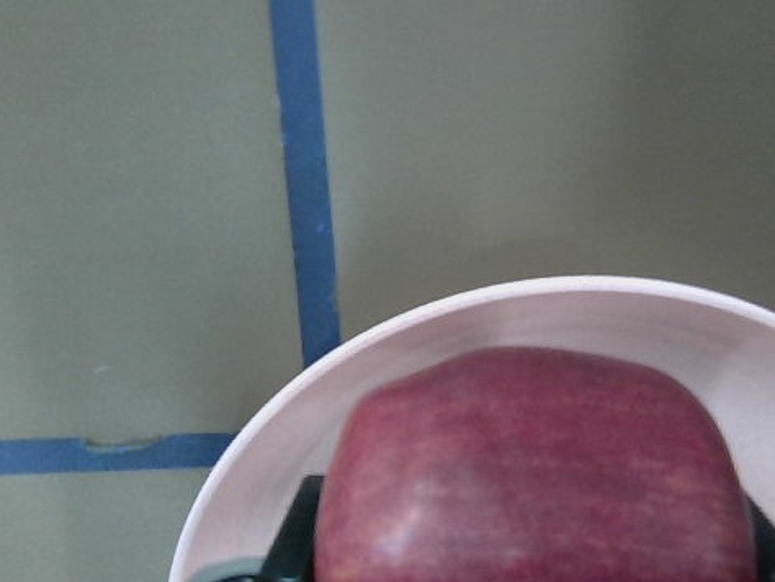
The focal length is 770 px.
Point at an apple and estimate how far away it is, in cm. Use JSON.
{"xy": [533, 538], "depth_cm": 11.1}
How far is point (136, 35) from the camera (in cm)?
16.8
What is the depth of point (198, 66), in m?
0.17
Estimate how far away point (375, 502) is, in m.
0.12
